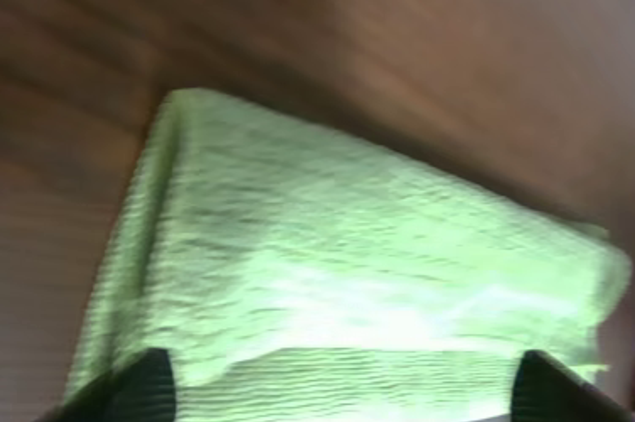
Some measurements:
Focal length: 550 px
fingertips to the green cloth at 347,286, forward component along the tool axis only? Roughly is fine. Answer in a sentence.

Along the gripper's pointing direction, the green cloth at 347,286 lies ahead of the fingertips by 9 cm.

